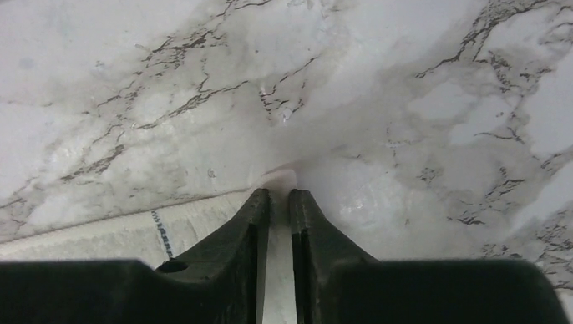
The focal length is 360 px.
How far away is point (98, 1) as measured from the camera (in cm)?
13.6

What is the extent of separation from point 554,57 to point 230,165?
0.139 m

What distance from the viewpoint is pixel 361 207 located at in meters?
0.155

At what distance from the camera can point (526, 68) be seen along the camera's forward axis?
0.141m

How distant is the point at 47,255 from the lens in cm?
16.1

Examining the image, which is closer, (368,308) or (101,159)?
(368,308)

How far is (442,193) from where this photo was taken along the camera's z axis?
15.3 centimetres

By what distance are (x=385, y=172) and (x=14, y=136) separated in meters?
0.152

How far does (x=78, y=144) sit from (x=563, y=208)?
20.9 centimetres

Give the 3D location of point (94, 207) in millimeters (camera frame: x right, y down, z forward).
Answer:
(-81, 19, 156)

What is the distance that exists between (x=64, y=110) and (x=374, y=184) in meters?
0.130

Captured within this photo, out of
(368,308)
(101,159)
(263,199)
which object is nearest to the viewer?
(368,308)

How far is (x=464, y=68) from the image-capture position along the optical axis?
0.141 metres

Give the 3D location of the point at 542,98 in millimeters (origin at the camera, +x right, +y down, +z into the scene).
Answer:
(105, -26, 144)

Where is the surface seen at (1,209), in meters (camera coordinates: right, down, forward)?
(-0.120, 0.020, 0.156)

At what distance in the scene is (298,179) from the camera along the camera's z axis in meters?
0.152

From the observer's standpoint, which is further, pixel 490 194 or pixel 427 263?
pixel 490 194

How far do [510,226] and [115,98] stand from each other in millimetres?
176

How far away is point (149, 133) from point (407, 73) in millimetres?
106

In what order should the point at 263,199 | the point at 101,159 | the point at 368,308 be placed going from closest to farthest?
the point at 368,308 < the point at 263,199 < the point at 101,159

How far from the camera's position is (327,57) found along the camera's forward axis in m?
0.140

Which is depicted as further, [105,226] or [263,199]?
[105,226]

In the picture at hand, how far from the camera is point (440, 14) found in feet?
0.447
